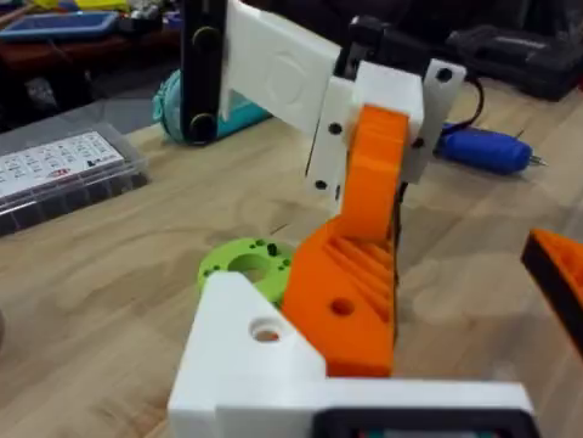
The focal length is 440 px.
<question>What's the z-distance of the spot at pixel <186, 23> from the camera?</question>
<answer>Maybe 11.4 inches.</answer>
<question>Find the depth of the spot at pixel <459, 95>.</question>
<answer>29.6 inches from the camera.</answer>
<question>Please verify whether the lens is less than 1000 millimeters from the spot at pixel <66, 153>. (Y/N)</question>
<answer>Y</answer>
